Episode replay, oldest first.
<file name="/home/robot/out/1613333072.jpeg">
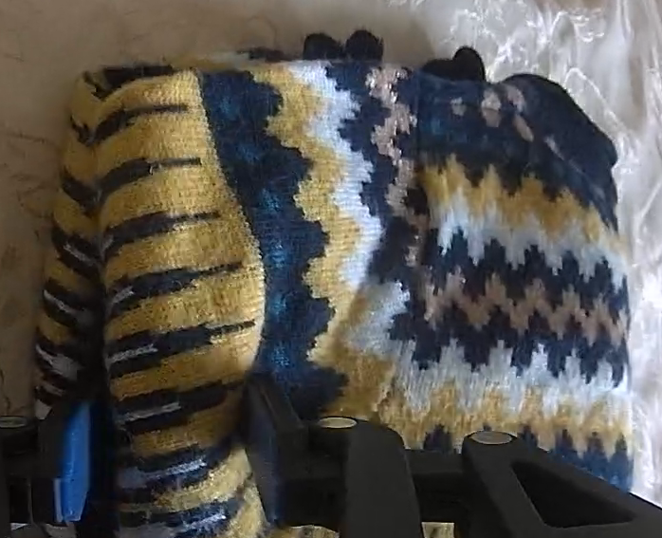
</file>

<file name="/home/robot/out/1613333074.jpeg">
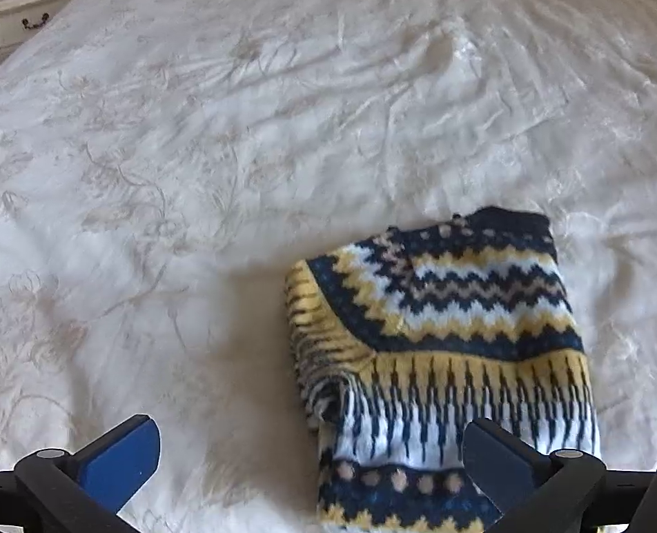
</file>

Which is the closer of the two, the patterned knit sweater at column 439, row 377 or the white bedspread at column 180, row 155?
The patterned knit sweater
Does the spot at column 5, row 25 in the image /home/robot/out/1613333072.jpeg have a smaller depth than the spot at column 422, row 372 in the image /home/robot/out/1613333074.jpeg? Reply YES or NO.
YES
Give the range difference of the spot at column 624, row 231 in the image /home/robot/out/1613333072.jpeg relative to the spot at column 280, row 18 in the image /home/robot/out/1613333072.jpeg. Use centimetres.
15.7 cm
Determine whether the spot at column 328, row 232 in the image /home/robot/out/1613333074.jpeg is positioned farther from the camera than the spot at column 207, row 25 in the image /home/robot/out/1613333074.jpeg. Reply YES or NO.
NO
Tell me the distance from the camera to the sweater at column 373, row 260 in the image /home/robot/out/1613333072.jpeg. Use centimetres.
17.9 cm
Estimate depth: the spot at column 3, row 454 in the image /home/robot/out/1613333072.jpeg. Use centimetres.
8.8 cm
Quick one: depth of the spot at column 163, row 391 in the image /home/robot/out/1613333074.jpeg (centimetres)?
35.1 cm
